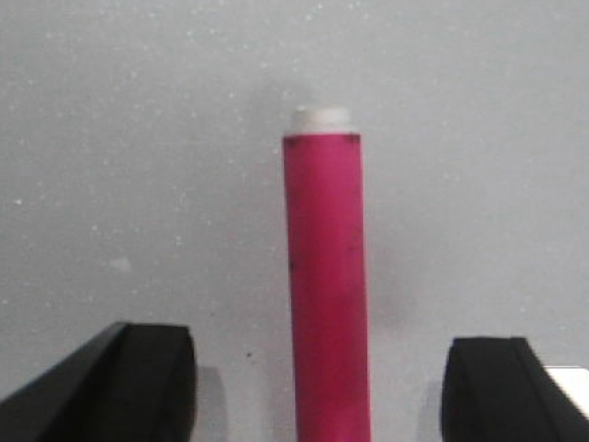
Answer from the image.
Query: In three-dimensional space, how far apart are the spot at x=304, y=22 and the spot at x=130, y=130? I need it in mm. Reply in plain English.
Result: Measured in 3D, the distance from the spot at x=304, y=22 to the spot at x=130, y=130 is 43 millimeters.
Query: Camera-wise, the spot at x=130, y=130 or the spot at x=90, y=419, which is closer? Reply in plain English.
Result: Comparing how far the spot at x=130, y=130 and the spot at x=90, y=419 are from the camera, the nearer is the spot at x=90, y=419.
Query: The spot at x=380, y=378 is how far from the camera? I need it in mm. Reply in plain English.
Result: Seen from the camera, the spot at x=380, y=378 lies at a depth of 149 millimeters.
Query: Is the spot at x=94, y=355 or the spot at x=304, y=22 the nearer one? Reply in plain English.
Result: Between the spot at x=94, y=355 and the spot at x=304, y=22, the one more in the foreground is the spot at x=94, y=355.
